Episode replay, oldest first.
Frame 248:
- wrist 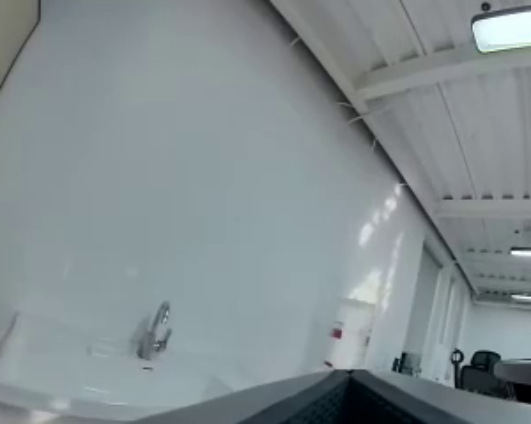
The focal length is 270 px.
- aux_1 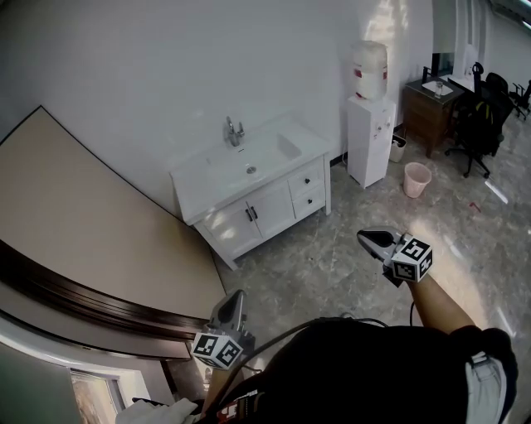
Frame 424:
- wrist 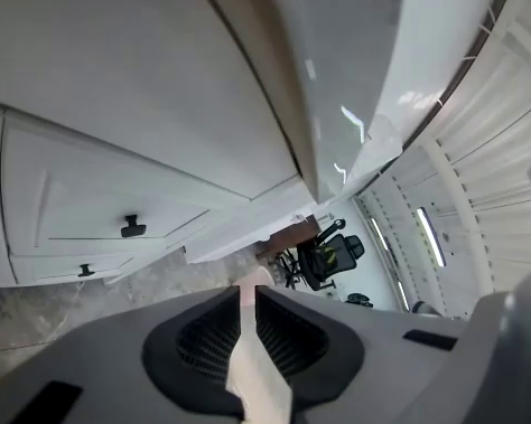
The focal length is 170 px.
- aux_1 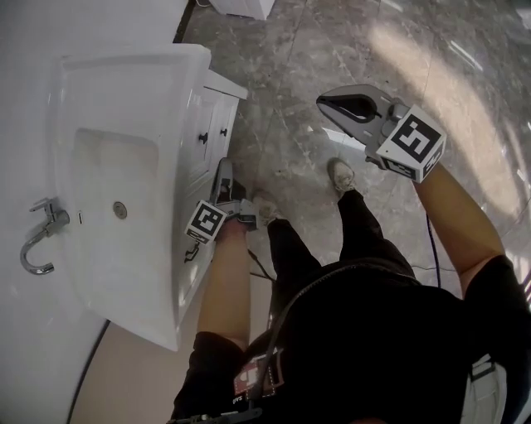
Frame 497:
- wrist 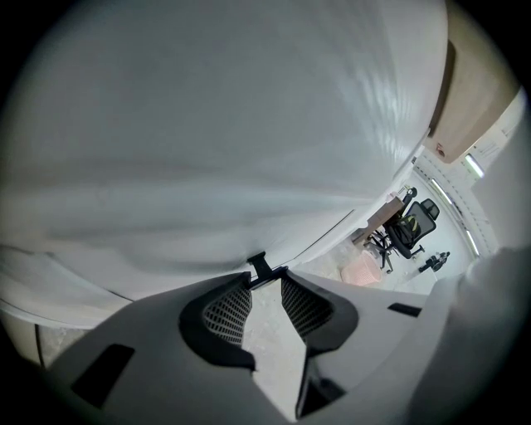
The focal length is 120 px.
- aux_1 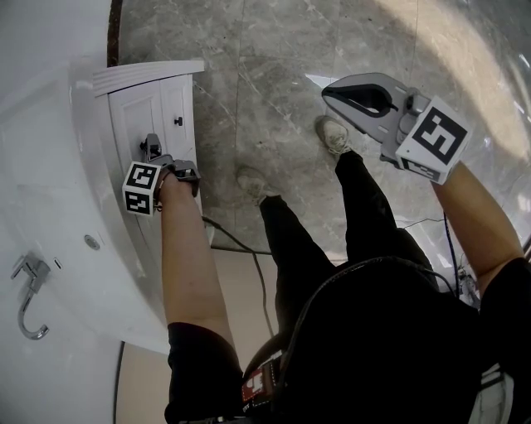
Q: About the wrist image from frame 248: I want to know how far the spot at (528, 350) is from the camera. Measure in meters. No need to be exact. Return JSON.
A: {"answer_m": 2.6}
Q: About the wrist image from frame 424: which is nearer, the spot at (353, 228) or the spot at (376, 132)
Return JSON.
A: {"answer": "spot at (376, 132)"}
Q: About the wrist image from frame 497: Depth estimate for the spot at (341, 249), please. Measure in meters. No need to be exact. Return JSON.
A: {"answer_m": 1.2}
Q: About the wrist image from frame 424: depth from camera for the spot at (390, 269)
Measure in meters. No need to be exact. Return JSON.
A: {"answer_m": 5.1}
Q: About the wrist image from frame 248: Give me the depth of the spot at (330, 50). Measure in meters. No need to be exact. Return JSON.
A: {"answer_m": 1.7}
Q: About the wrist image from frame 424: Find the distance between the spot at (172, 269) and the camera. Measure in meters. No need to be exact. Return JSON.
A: {"answer_m": 0.8}
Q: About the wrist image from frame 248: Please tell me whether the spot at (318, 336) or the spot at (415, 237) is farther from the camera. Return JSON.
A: {"answer": "spot at (415, 237)"}
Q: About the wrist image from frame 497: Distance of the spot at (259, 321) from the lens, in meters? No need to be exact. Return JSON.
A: {"answer_m": 0.5}
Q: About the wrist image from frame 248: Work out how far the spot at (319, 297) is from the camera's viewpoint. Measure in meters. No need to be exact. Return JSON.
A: {"answer_m": 1.8}
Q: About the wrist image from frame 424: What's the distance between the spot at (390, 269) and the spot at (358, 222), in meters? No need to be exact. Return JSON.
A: {"answer_m": 2.0}
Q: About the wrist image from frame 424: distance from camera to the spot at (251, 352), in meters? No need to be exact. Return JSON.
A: {"answer_m": 1.0}
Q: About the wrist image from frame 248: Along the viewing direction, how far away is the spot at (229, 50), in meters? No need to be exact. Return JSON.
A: {"answer_m": 1.4}
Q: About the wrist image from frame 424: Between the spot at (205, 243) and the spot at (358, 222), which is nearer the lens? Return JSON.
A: {"answer": "spot at (205, 243)"}
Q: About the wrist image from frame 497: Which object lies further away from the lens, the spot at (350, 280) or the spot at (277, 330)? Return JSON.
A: {"answer": "spot at (350, 280)"}
